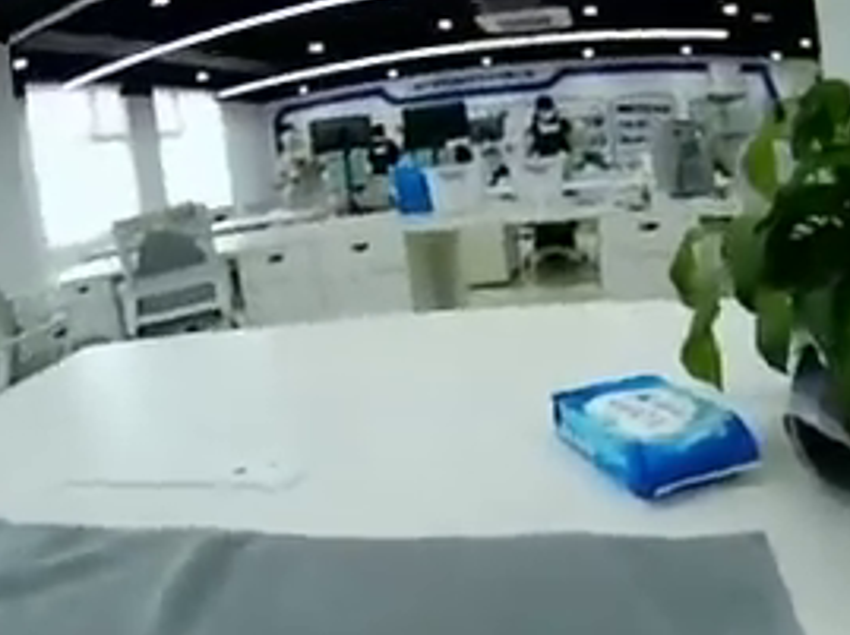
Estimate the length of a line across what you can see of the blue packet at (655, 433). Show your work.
True size: about 12.9 cm
Endpoints: (581, 452), (735, 414)
Size in the image = sqrt((735 - 581)^2 + (452 - 414)^2) = 159 px
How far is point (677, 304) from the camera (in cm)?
100.5
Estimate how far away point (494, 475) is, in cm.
54.0
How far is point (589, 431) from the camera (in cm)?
54.1
